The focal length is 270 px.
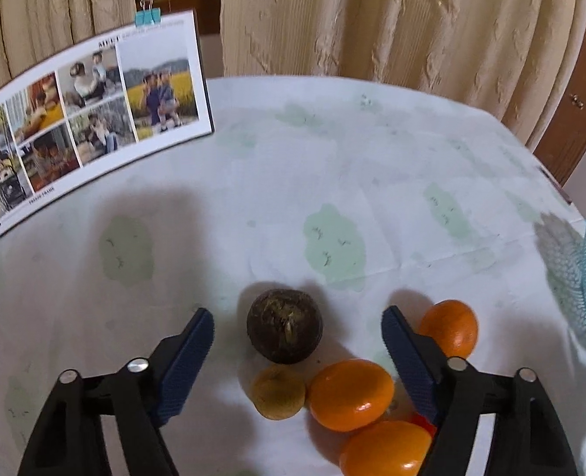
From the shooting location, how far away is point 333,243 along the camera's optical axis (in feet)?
0.62

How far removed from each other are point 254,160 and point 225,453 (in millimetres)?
229

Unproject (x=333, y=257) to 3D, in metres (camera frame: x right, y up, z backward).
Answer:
(0.027, -0.013, -0.182)

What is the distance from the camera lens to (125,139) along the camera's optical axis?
8.50 inches

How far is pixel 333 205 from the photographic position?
21.2cm

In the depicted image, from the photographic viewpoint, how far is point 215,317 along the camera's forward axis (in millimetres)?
149

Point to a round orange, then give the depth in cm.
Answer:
[450,327], 12.0 cm

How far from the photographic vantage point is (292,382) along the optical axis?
11.1 centimetres

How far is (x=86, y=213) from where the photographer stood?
0.618 feet

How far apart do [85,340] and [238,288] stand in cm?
11.3

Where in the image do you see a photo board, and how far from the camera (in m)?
(83, 118), 0.177 m

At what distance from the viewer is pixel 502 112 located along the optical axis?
0.62 metres

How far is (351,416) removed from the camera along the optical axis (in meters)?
0.10

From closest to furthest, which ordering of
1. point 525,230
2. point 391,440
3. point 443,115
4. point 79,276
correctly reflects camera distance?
point 391,440
point 79,276
point 525,230
point 443,115

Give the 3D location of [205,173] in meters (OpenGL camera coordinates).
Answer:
(-0.079, 0.057, -0.226)

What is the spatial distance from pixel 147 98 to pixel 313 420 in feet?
0.96

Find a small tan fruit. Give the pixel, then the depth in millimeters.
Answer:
[279,392], 108 millimeters

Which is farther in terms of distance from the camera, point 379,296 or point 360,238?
point 360,238

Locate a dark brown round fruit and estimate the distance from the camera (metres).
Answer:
(285, 325), 0.126 metres

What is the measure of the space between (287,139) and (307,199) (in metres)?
0.09

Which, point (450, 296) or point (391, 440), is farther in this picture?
point (450, 296)
